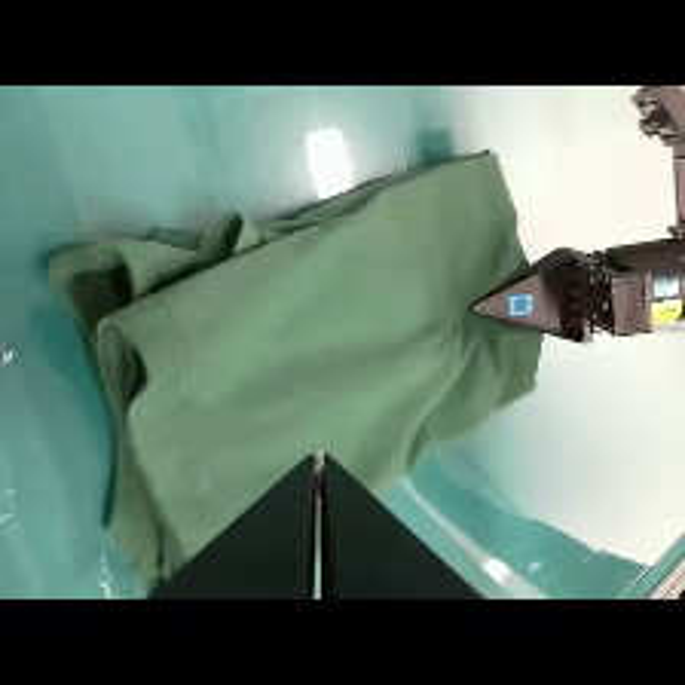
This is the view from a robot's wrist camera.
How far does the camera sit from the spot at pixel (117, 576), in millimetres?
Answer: 375 millimetres
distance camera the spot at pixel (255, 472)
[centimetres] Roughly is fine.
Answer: 41 centimetres
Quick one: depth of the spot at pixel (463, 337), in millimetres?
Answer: 498 millimetres
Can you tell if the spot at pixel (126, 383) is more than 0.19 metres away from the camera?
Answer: yes
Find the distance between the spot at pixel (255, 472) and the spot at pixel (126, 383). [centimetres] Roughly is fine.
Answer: 9 centimetres
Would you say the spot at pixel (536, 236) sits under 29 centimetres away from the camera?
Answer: no
